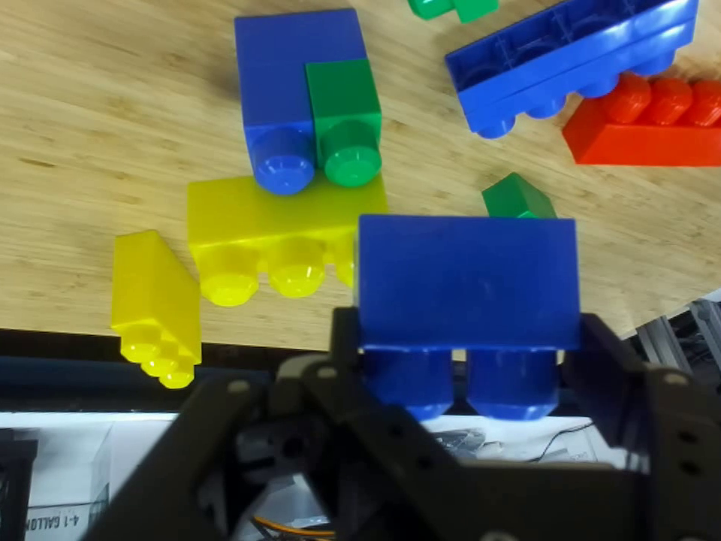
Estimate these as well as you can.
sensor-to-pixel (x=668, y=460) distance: 3.5 inches
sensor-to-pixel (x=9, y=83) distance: 11.5 inches
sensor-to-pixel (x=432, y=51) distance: 12.5 inches
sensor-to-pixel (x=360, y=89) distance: 10.0 inches
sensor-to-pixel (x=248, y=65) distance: 10.4 inches
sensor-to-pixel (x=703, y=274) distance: 26.6 inches
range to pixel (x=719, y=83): 14.6 inches
